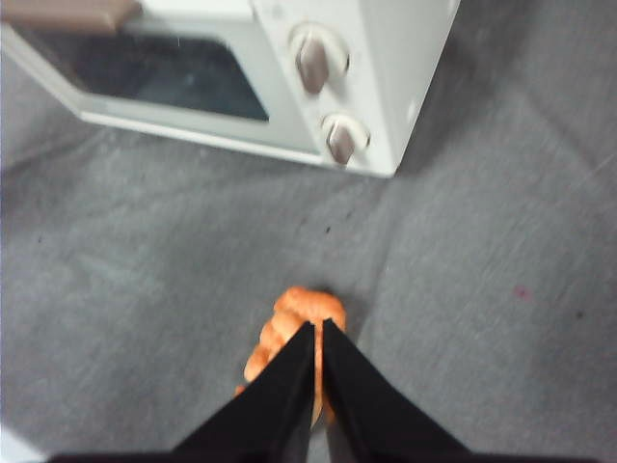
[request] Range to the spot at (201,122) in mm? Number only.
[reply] 401
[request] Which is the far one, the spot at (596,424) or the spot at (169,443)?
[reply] spot at (169,443)
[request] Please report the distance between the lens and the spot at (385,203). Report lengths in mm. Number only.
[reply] 370
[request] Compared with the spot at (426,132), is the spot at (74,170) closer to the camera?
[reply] no
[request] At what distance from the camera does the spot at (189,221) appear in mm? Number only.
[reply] 414
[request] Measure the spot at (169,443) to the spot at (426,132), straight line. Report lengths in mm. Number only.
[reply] 330
